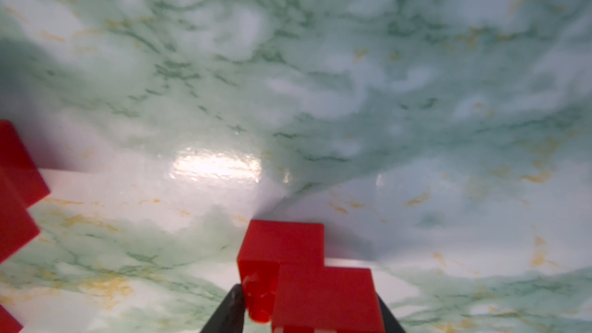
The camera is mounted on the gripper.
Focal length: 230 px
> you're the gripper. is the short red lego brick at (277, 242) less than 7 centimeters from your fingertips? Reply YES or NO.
YES
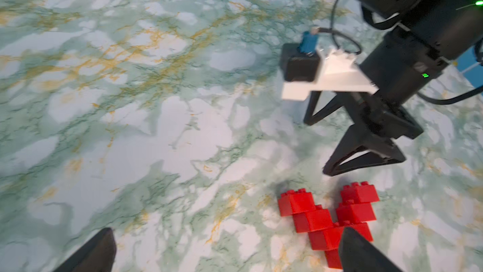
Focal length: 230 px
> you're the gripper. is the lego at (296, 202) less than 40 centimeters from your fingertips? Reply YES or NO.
YES
